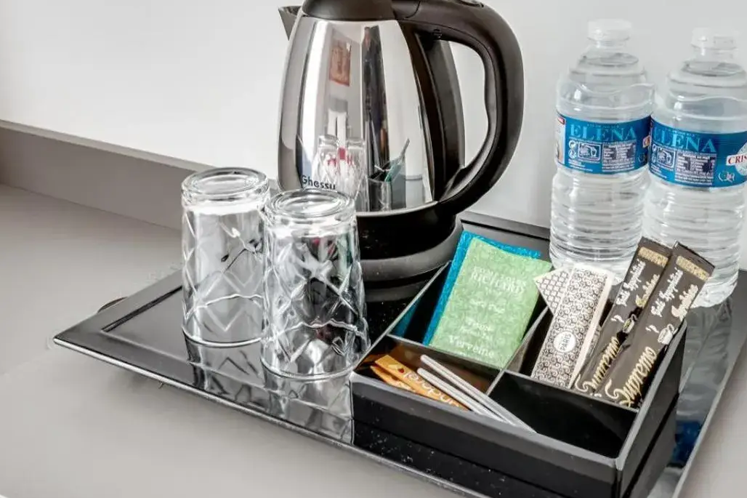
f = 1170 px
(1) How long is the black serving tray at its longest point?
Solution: Around 35.9 cm.
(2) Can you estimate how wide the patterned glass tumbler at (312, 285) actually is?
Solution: Around 6.0 cm.
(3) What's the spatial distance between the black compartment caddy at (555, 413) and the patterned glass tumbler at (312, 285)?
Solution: Around 17.2 cm.
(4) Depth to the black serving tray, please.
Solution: Around 63.4 cm.
